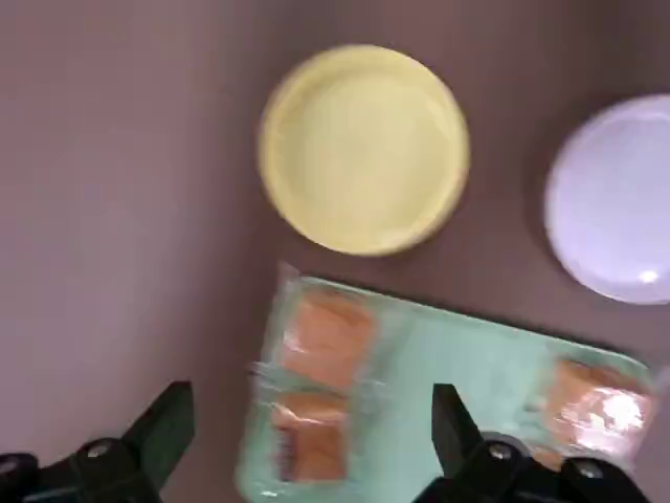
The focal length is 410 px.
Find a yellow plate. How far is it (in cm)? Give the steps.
Position in the image: (361, 147)
Edge pixels: (258, 150), (469, 150)
Size in pixels = 469 - 258 = 211 px
Actual size ≈ 19.8 cm
Distance from the camera = focal length × actual size / size in pixels = 410 × 19.8 / 211 = 38.5 cm
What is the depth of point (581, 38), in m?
0.361
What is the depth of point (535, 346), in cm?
40.8
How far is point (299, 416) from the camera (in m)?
0.416
